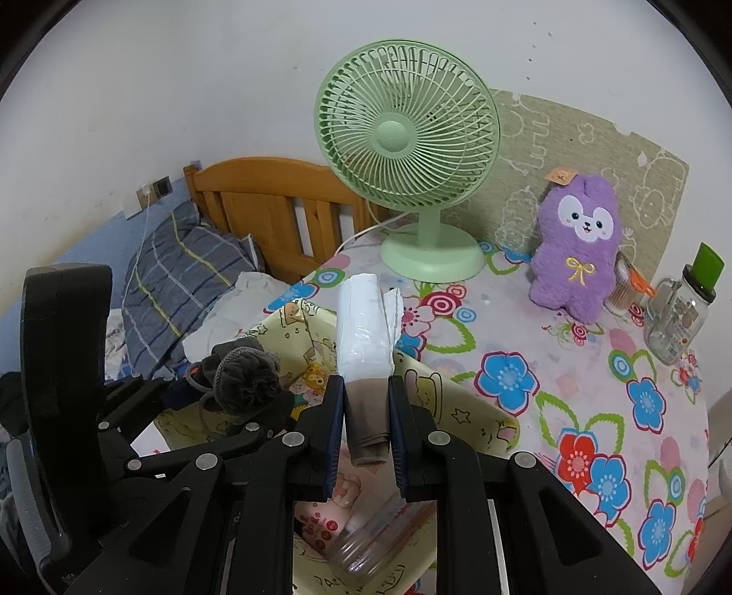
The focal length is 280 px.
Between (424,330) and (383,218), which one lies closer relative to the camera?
(424,330)

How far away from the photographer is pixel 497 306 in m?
0.356

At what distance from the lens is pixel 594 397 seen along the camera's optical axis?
23.2 cm

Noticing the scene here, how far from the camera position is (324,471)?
0.071m

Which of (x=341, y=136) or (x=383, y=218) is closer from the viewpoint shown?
(x=341, y=136)

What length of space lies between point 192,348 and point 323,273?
29.5 centimetres

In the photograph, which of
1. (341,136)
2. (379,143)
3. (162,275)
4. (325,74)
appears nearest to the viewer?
(379,143)

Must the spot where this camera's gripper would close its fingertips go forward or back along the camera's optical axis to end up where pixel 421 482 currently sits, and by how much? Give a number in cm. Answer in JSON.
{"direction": "back", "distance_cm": 6.2}

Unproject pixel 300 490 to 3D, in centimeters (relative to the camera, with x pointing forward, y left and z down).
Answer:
(6.6, 1.8, 4.9)

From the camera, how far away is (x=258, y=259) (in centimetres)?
89.0

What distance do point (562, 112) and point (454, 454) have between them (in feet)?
1.578

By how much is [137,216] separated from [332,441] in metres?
1.281

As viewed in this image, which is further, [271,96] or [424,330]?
[271,96]

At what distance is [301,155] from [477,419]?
679mm

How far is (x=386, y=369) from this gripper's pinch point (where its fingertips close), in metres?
0.015

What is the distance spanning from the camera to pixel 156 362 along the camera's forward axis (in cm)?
64.6

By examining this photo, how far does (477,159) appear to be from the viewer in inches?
9.78

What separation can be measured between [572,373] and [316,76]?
704 millimetres

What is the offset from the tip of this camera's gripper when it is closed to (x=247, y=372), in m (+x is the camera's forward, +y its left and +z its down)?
(0.013, 0.065, -0.005)

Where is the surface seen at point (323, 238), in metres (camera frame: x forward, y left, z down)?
(0.711, 0.105, -0.196)

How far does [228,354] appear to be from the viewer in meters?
0.146

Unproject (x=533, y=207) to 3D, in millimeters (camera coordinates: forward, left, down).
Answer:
(395, -291, -183)

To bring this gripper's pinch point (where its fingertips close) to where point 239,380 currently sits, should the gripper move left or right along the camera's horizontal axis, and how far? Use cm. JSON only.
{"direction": "left", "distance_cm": 6.8}

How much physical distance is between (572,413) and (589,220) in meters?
0.252

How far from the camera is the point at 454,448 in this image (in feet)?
0.242

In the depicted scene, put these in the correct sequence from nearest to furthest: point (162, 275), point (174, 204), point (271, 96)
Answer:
point (271, 96)
point (162, 275)
point (174, 204)

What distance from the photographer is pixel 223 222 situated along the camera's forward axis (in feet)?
3.272
